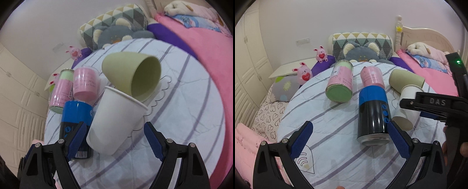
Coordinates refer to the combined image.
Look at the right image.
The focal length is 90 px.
What depth does the camera see the pink jar near (x=372, y=77) at (cm)? Reply in plain English.
Somewhere near 22.0 cm.
Depth check: which is nearer the camera, the patterned pillow near (x=361, y=39) or the quilt near (x=328, y=119)? Reply in plain English.
The quilt, by the look of it.
i need the depth for the grey plush cushion near (x=363, y=52)
Answer in cm. Reply in plain English.
Roughly 77.1 cm from the viewpoint.
From the camera, how far is the point at (x=350, y=143) (cm)? Reply in plain English.
15.7 cm from the camera.
How much is the distance from the quilt near (x=328, y=119) to the pink jar near (x=372, y=77) (cm)? Reply in plain English.
approx 15.0 cm
distance camera the point at (x=337, y=170)
Answer in cm. Reply in plain English.
The point at (x=337, y=170) sits about 11.8 cm away.
